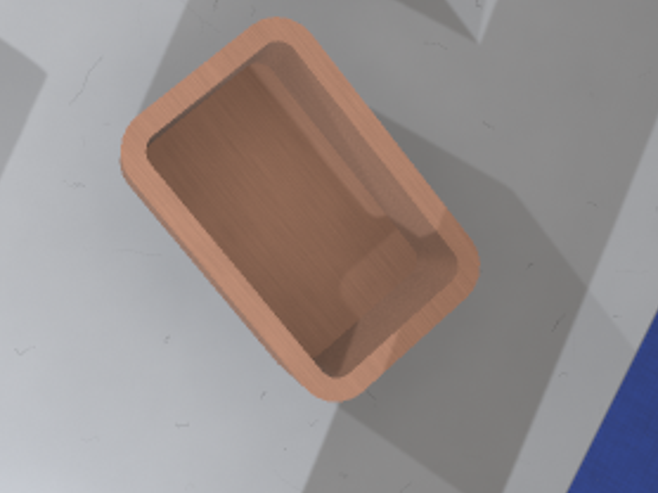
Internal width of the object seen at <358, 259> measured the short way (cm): 5.7
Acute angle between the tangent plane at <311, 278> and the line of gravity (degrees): 90
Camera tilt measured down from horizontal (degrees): 75
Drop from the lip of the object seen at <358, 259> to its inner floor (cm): 3.8
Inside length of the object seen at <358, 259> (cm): 9.6
